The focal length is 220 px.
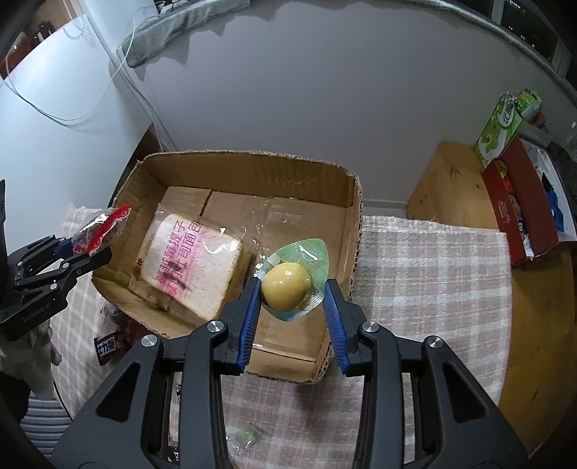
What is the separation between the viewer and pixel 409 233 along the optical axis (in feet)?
0.676

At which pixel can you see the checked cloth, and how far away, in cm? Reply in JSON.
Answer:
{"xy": [432, 274], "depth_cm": 18.6}

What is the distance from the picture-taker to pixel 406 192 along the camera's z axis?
0.825 m

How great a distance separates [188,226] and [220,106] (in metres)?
0.522

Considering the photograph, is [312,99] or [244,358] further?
[312,99]

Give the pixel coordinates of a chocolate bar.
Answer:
[108, 348]

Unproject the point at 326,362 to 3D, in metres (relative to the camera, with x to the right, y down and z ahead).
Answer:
(0.023, 0.083, 0.119)

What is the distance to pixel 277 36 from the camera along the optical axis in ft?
1.171

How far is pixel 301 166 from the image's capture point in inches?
7.47

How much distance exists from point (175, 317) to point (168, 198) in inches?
6.07

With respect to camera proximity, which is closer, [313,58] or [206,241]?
[206,241]

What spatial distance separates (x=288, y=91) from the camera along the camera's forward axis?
50.2 centimetres

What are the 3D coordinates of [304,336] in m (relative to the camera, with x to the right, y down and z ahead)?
(0.013, 0.094, 0.179)

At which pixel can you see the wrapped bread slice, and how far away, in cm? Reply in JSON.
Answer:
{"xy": [190, 267], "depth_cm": 18.2}

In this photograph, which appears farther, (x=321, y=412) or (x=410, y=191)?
(x=410, y=191)

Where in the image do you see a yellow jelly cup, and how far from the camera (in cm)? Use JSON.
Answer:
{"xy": [286, 284], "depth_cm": 10.7}

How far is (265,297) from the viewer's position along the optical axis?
11.1 centimetres

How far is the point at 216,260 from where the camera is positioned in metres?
0.183

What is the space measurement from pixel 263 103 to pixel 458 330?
0.639 meters

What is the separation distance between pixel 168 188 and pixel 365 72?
0.493m

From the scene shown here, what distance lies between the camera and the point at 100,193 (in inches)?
17.54
